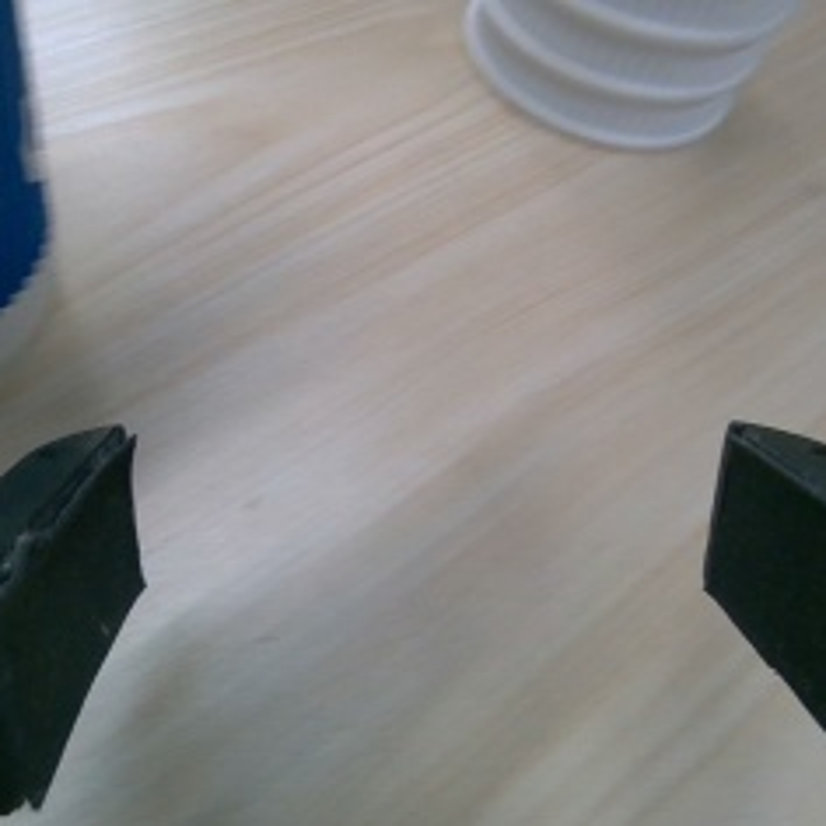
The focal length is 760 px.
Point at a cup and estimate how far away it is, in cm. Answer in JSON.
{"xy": [624, 71], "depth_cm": 18.4}
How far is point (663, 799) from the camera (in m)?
0.123
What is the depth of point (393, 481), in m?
0.146
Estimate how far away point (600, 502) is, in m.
0.149
